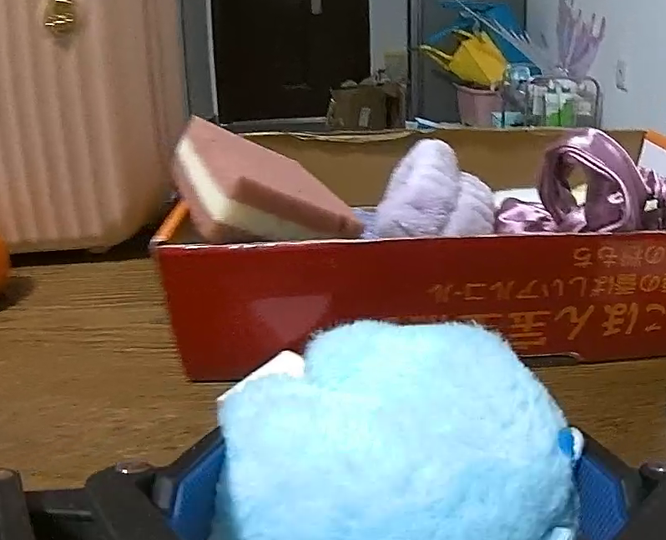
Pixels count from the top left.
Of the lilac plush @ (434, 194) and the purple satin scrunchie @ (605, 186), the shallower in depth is the purple satin scrunchie.
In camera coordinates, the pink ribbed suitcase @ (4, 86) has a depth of 38.3 cm.
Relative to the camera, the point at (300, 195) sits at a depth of 27.9 cm.
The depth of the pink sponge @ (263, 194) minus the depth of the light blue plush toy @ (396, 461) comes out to 14.5 cm.
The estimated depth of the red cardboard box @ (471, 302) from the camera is 27.0 cm.
